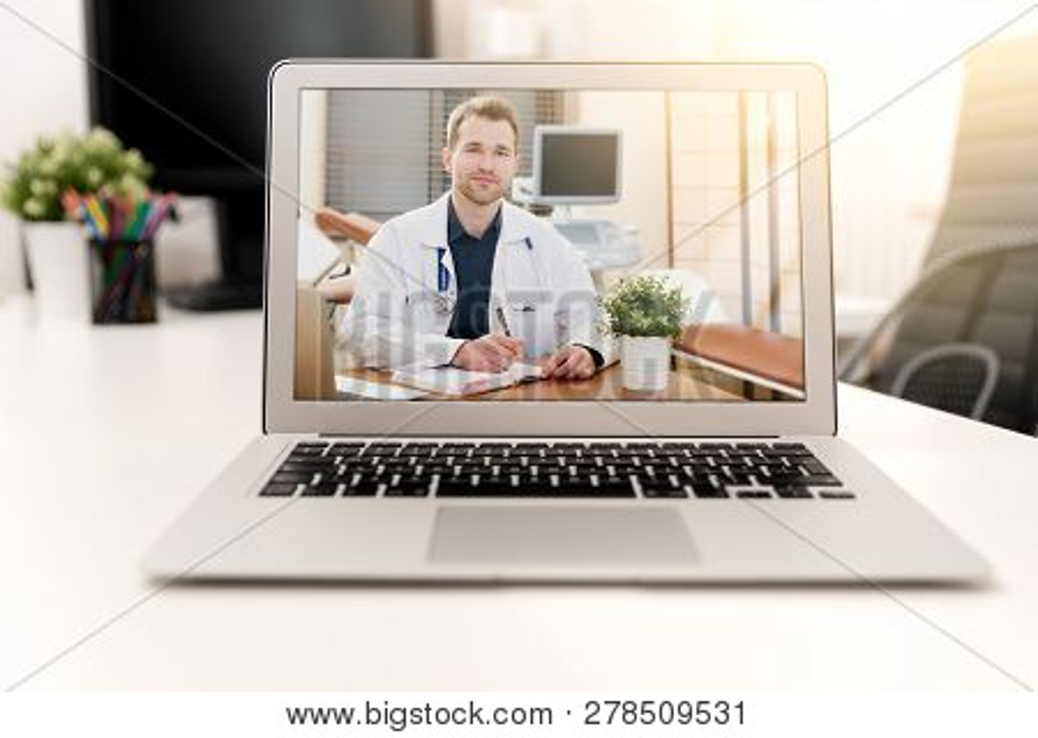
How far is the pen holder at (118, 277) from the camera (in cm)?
154.6
